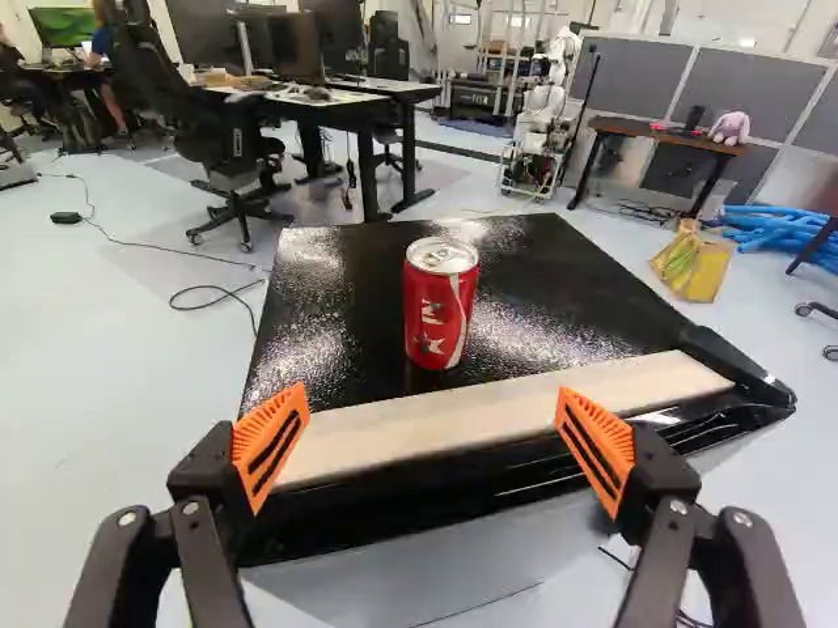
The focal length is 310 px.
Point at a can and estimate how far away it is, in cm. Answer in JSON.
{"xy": [441, 305], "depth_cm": 24.1}
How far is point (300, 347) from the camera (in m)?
0.30
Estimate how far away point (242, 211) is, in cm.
199.4
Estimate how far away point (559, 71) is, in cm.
217.5
